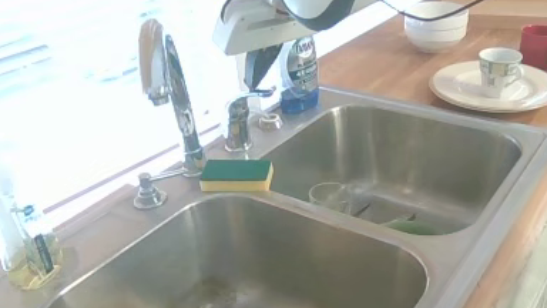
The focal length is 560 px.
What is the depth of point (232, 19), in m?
0.743
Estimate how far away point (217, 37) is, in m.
0.770
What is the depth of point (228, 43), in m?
0.768
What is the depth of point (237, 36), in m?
0.769
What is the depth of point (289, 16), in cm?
79.1
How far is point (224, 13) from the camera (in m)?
0.740
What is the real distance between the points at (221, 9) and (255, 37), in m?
0.065
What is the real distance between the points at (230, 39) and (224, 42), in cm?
0.9
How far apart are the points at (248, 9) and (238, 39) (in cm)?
4.7
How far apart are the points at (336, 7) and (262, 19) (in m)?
0.190
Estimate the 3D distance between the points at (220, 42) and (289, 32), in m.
0.120
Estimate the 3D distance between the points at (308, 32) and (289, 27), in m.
0.048
